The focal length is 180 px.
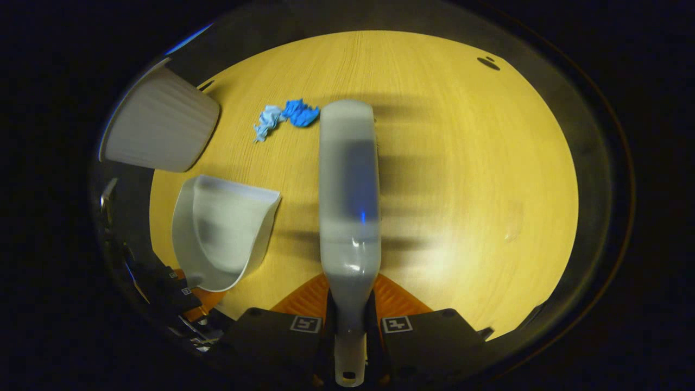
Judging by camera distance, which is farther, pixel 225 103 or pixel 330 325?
pixel 225 103

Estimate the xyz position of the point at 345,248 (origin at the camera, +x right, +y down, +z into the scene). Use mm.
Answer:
(-2, 31, 95)

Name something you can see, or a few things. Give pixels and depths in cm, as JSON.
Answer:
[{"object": "desk", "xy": [461, 163], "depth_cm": 16.7}, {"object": "broom", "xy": [348, 195], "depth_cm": 9.8}, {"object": "dustpan", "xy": [232, 221], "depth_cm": 19.9}]

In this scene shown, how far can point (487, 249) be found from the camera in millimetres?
155

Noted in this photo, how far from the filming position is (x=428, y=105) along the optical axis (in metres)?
0.177

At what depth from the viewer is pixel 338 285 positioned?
0.315 ft

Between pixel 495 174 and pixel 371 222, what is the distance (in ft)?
0.611

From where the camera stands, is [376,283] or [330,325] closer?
[330,325]

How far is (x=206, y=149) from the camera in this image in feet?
0.723

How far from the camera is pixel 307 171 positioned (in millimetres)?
194

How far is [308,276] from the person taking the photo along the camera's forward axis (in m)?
0.187

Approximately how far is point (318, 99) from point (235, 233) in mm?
235

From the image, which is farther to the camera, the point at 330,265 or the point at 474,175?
the point at 474,175

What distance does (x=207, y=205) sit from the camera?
203 mm

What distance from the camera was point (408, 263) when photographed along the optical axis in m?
0.172

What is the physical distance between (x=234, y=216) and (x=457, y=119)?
331 mm

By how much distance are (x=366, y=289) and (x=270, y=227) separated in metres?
0.145

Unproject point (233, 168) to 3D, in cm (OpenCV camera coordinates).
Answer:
(-16.6, -5.2, 21.0)
